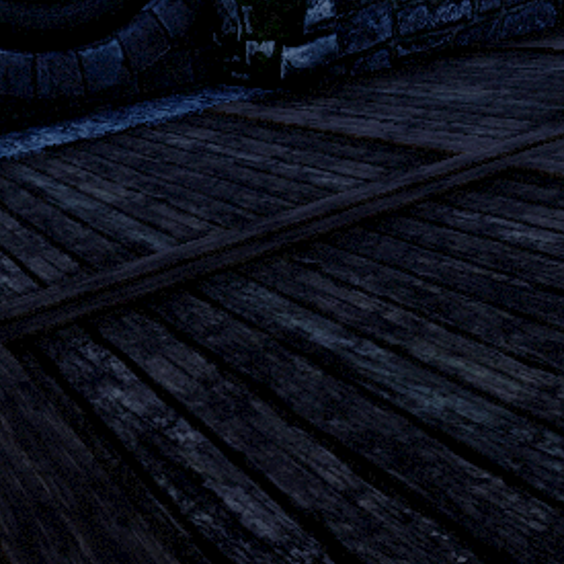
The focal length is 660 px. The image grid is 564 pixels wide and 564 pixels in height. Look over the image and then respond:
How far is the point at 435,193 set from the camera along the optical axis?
3.42 meters

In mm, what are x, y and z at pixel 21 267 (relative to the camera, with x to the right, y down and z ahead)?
(-1204, -68, 2922)

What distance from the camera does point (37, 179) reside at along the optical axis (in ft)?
14.2

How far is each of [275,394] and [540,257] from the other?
4.29 feet

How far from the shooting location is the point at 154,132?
5.33 m

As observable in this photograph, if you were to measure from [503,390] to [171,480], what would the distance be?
37.4 inches

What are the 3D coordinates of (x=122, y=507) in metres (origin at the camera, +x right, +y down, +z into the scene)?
(-0.37, 0.53, 1.44)

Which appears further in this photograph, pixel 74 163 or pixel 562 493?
pixel 74 163

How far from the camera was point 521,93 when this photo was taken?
17.5 ft

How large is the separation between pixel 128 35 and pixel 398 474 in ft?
18.1

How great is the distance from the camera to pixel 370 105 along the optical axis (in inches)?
215

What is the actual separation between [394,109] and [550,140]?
1421 millimetres

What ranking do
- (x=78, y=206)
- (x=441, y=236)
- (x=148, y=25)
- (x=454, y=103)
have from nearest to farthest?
1. (x=441, y=236)
2. (x=78, y=206)
3. (x=454, y=103)
4. (x=148, y=25)

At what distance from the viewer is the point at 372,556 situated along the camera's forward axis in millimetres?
1348

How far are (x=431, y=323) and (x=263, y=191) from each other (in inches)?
64.7

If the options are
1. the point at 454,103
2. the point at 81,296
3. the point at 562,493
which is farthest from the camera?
the point at 454,103

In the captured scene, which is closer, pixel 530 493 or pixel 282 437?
pixel 530 493

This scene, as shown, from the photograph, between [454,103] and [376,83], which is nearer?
[454,103]

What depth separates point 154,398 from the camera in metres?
1.91

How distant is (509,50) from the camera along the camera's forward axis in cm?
710

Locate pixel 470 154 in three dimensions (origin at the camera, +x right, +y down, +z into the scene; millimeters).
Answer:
(947, -625, 3882)

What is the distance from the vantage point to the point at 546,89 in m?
5.39

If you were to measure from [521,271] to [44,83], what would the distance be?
461 cm
